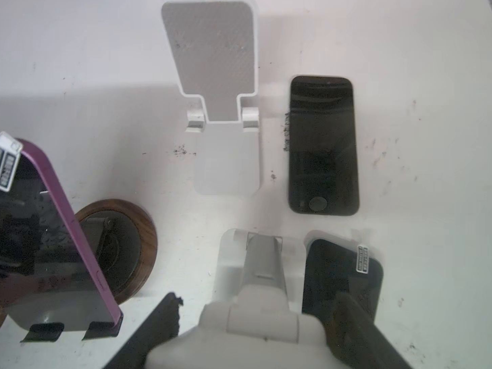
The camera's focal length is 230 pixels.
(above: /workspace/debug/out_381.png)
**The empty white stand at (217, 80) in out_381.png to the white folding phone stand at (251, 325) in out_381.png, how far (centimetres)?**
That's roughly 16.1 centimetres.

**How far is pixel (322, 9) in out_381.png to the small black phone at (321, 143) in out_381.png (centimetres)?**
Somewhere around 18.4 centimetres.

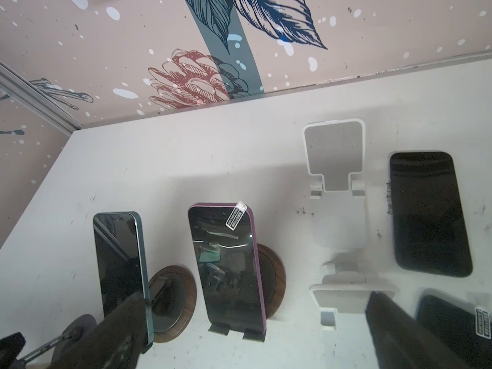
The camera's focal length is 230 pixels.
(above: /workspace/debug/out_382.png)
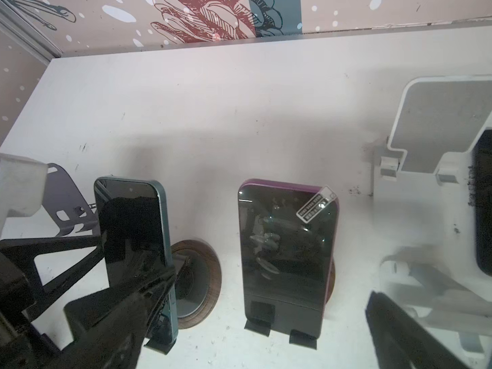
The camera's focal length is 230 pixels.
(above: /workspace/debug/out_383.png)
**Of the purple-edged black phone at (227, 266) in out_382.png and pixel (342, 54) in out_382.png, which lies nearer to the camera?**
The purple-edged black phone at (227, 266) in out_382.png is closer.

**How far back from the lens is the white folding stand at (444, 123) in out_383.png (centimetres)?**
Close to 17.5 centimetres.

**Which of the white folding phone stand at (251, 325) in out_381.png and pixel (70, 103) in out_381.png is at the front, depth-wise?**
I'd say the white folding phone stand at (251, 325) in out_381.png.

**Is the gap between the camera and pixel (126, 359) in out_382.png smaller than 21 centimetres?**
Yes

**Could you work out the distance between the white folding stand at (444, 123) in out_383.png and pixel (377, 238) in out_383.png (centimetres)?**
Roughly 12.6 centimetres.

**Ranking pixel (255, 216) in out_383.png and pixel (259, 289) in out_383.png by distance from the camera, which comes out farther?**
Pixel (259, 289) in out_383.png is more distant.

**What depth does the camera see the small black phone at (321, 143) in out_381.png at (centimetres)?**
23.9 centimetres.

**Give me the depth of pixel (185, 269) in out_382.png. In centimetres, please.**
About 36.2 centimetres.

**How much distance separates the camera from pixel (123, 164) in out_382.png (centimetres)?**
I'd say 54.7 centimetres.

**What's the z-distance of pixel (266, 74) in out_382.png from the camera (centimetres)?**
It's roughly 47.5 centimetres from the lens.

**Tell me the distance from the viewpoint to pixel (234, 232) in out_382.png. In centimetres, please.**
Around 22.7 centimetres.

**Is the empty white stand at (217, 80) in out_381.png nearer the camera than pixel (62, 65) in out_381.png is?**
Yes

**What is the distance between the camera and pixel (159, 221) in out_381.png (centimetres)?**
I'd estimate 23.4 centimetres.

